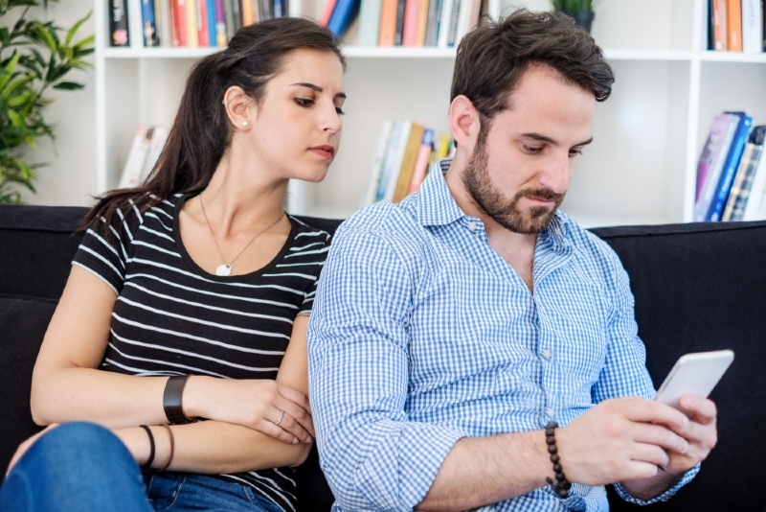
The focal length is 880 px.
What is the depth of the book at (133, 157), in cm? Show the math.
Edges: (145, 126), (127, 188)
Physical size: about 17.9 cm
Apparent size = sqrt((145 - 127)^2 + (188 - 126)^2) = 65 px
Distance = focal length * physical size / apparent size = 880 * 17.9 / 65 = 242.3 cm
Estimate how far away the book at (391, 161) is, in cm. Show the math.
Edges: (403, 122), (381, 200)
Physical size: about 21.9 cm
Apparent size = sqrt((403 - 381)^2 + (200 - 122)^2) = 81 px
Distance = focal length * physical size / apparent size = 880 * 21.9 / 81 = 237.9 cm
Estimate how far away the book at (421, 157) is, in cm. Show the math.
Edges: (431, 129), (414, 192)
Physical size: about 17.9 cm
Apparent size = sqrt((431 - 414)^2 + (192 - 129)^2) = 65 px
Distance = focal length * physical size / apparent size = 880 * 17.9 / 65 = 242.3 cm
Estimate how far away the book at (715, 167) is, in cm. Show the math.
Edges: (730, 114), (694, 220)
Physical size: about 29.5 cm
Apparent size = sqrt((730 - 694)^2 + (220 - 114)^2) = 112 px
Distance = focal length * physical size / apparent size = 880 * 29.5 / 112 = 231.8 cm
